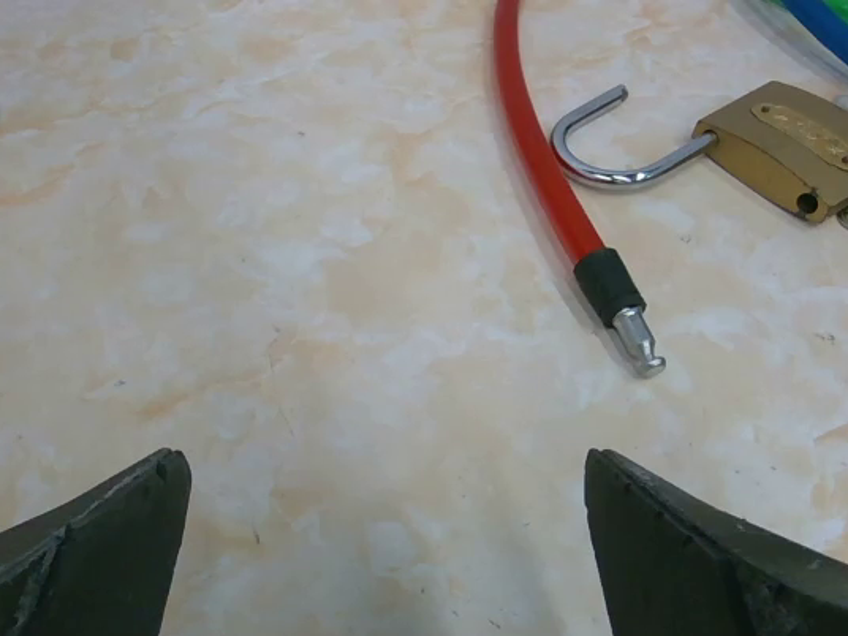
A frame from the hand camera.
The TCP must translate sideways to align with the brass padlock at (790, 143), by 0.166 m to the right.
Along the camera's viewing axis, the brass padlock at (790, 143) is 0.277 m out.
